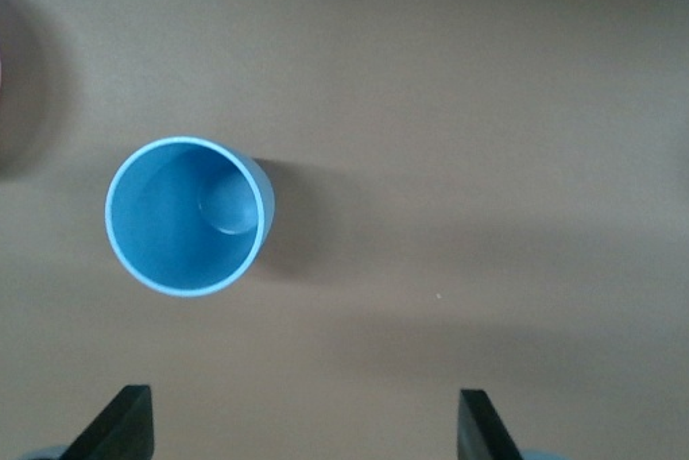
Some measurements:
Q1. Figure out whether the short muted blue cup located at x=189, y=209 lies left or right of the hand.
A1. left

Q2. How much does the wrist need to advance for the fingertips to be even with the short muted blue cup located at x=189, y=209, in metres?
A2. 0.187

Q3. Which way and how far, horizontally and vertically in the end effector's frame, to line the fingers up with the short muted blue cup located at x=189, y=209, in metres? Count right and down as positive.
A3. (-0.090, -0.039)

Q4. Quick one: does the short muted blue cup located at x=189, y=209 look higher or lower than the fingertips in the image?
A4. higher

